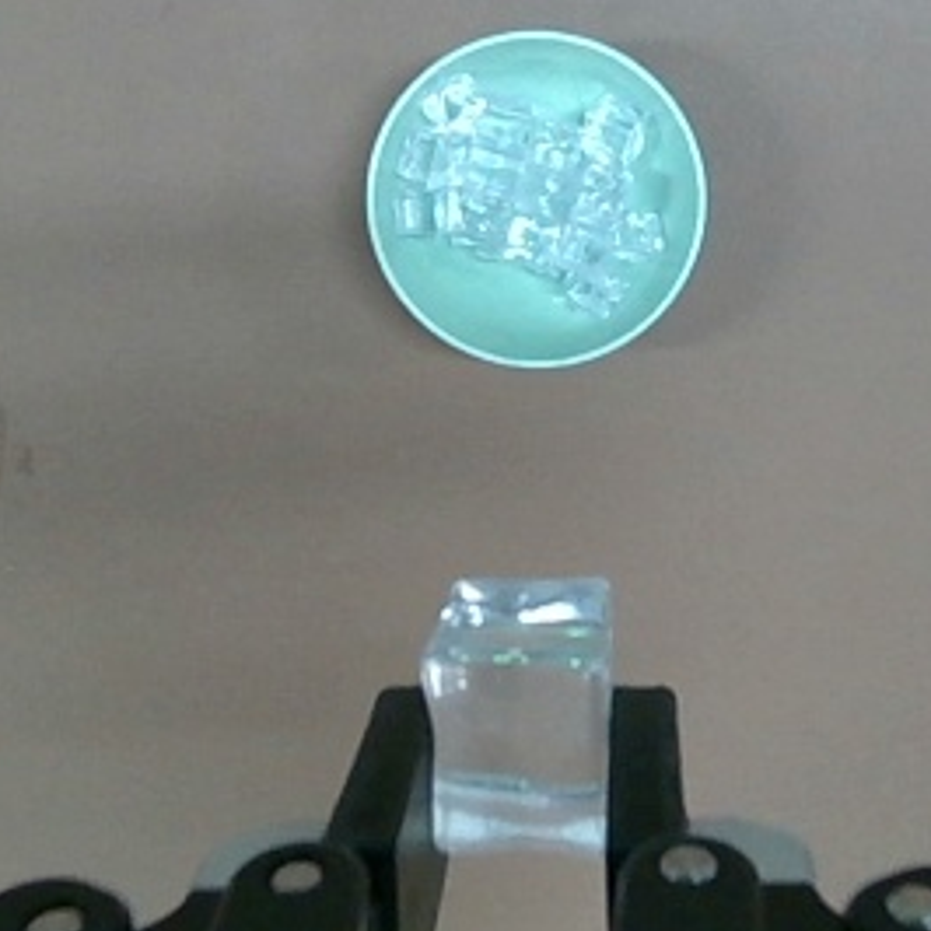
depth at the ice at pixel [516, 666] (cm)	15.6
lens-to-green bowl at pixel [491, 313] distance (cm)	56.8
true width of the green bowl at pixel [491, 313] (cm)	13.6
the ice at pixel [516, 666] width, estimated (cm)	2.0
